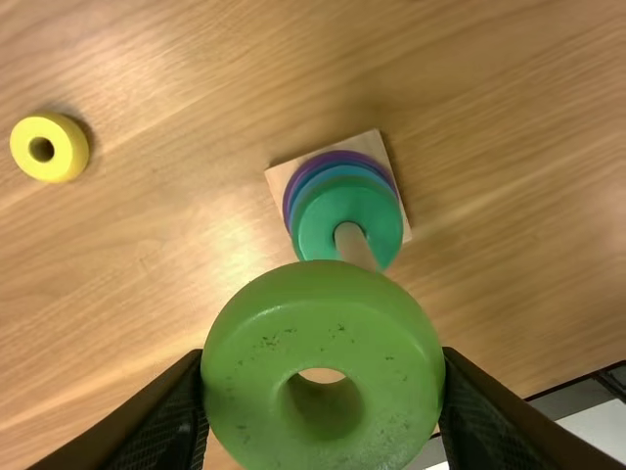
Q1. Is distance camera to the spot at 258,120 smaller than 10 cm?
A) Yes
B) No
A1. B)

